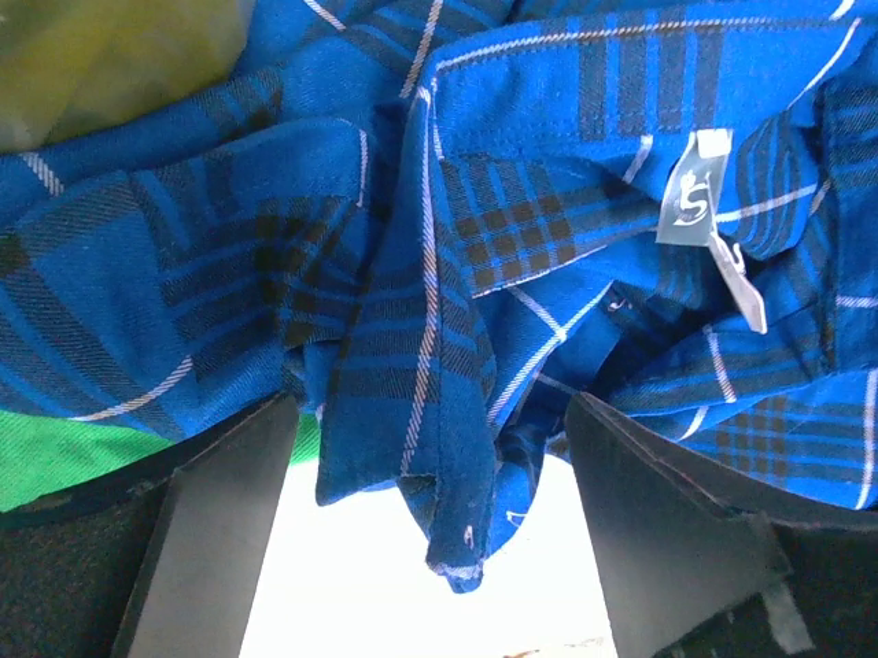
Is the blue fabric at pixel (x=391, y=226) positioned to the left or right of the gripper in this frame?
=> Left.
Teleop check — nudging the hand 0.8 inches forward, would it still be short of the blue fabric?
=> Yes.
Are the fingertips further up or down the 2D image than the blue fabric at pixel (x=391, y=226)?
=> Down.
